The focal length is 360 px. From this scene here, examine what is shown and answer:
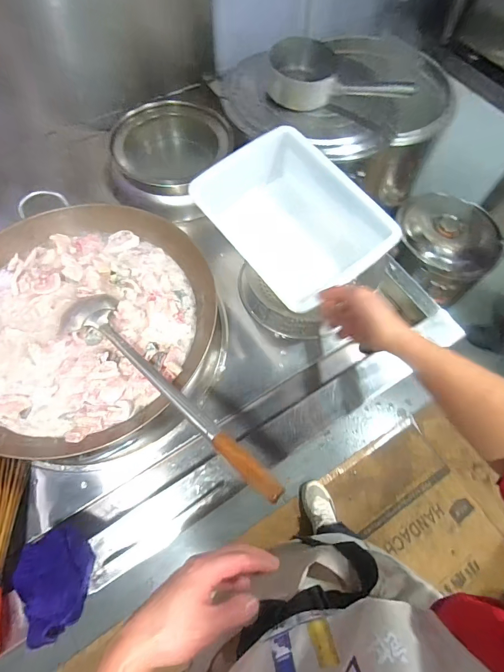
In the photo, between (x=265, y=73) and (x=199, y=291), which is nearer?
(x=199, y=291)

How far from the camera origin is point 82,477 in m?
0.68

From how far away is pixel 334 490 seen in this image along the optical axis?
1.39 meters

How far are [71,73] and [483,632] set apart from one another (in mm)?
2695

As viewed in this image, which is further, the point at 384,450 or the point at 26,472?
the point at 384,450

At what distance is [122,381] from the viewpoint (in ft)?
2.04

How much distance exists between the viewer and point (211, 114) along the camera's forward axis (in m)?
0.96

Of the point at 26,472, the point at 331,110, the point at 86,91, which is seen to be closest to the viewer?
the point at 26,472

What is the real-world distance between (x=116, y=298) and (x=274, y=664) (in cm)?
59.4

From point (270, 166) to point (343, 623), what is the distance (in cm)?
81.5

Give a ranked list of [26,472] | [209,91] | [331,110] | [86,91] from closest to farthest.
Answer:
[26,472]
[331,110]
[209,91]
[86,91]

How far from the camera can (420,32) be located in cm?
127.2

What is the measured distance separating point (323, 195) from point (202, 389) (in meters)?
0.50

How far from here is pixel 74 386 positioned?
60.5 centimetres

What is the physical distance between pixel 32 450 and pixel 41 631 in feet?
0.82

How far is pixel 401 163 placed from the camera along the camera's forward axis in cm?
118.5

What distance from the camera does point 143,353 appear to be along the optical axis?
0.63 m

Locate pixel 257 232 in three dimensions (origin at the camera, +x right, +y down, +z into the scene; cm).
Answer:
(1.3, -23.0, 79.0)

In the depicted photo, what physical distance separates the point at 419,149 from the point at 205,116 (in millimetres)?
693

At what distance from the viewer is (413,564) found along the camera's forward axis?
4.323 ft

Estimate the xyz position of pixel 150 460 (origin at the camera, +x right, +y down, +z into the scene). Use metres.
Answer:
(-0.200, 0.247, 0.705)

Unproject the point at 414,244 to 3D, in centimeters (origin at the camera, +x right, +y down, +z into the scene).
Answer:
(58.3, -32.9, 128.3)

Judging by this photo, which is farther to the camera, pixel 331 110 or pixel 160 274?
pixel 331 110
